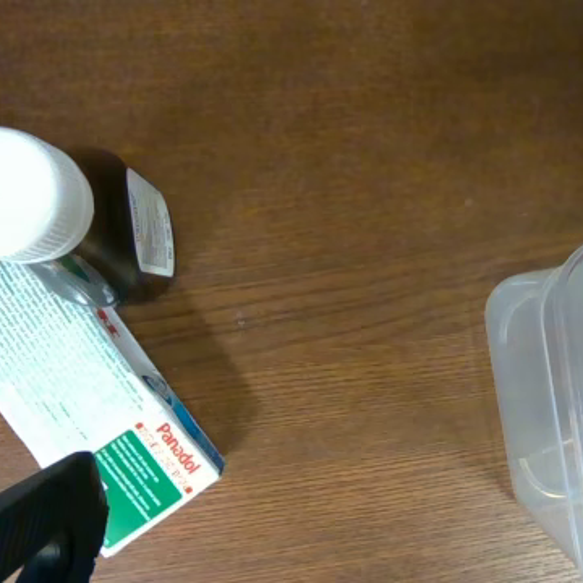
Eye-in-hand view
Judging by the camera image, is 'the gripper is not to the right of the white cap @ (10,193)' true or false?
false

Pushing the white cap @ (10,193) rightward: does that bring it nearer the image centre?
yes

